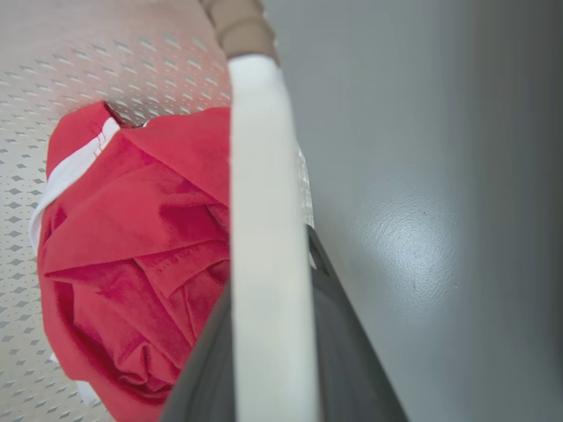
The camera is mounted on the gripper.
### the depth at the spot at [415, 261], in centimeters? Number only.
21.1

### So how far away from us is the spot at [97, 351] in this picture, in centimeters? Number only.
14.6

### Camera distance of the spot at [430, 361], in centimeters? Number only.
20.5

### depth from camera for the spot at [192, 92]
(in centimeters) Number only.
16.1

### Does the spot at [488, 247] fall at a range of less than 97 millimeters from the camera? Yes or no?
no

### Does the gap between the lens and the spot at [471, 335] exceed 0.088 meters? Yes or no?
yes

